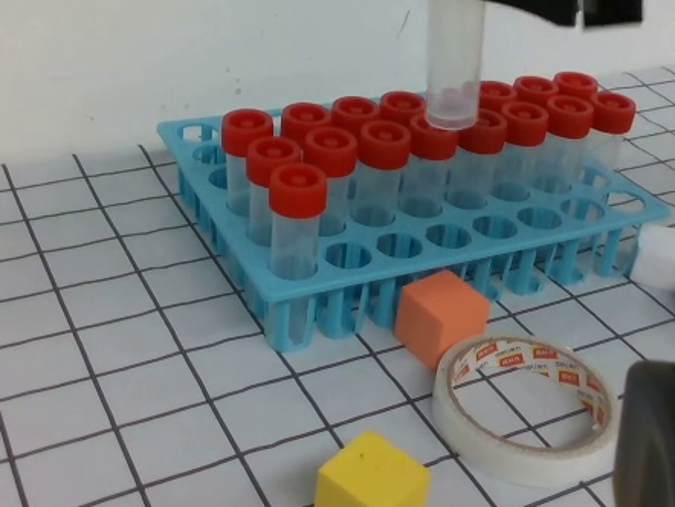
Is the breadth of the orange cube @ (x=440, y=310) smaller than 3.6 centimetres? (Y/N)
N

